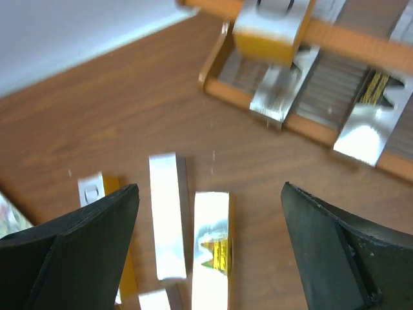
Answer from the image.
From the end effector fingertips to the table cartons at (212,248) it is 20.6 cm.
